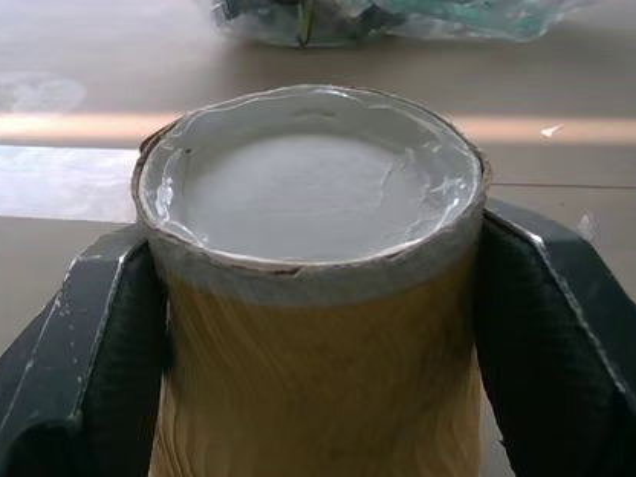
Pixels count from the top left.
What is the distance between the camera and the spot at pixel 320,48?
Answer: Approximately 0.386 meters
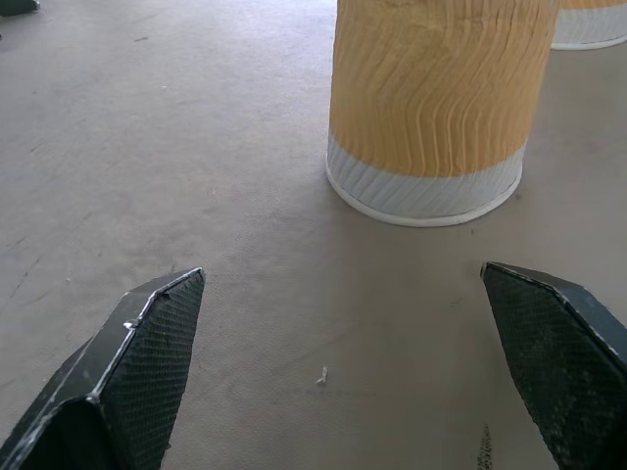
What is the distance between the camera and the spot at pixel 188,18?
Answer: Approximately 0.267 meters
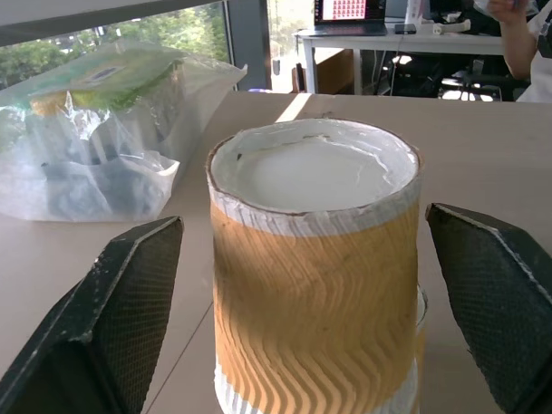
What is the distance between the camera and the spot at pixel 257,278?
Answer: Approximately 0.079 meters
